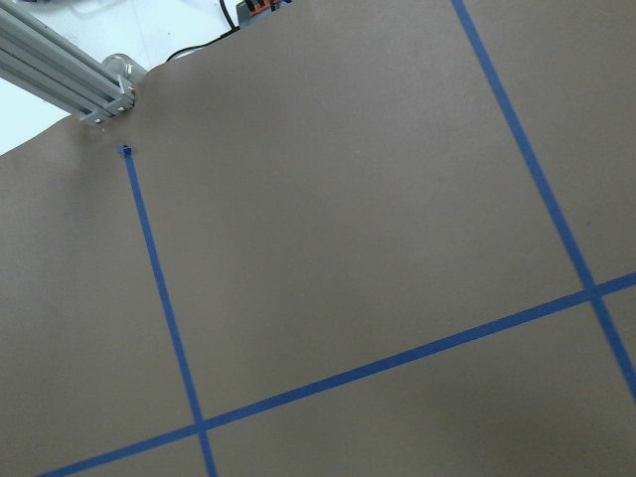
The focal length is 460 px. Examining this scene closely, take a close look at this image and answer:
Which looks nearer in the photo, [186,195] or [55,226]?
[186,195]

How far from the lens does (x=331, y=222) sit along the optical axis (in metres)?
0.465

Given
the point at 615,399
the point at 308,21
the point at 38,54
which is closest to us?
the point at 615,399

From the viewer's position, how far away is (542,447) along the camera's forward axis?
0.389 meters

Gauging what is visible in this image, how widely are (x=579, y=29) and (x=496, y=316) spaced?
0.912 feet

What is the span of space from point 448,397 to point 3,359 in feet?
1.686

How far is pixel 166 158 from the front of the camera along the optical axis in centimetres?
52.6

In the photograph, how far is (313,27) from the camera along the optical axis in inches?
19.63

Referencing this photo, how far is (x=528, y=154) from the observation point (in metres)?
0.424

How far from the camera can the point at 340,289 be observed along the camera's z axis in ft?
1.485

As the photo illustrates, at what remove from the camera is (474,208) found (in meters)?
0.430

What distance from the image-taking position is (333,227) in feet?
1.520

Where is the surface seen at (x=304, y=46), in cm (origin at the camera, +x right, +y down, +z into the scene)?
(-1.6, -20.7, 49.9)

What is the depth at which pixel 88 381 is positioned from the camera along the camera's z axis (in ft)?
1.686

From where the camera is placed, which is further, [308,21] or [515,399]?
[308,21]

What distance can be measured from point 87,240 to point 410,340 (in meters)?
0.385

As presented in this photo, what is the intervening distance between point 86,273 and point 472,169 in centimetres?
44.0

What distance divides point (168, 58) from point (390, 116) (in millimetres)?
362

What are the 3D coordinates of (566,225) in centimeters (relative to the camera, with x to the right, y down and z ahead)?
(22.0, -1.1, 40.7)

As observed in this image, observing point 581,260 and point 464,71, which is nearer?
point 581,260

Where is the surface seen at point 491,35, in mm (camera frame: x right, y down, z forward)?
(168, -197, 447)

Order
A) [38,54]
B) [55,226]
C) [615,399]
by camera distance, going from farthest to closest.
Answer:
[55,226] > [38,54] > [615,399]

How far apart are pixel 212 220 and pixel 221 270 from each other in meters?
0.057
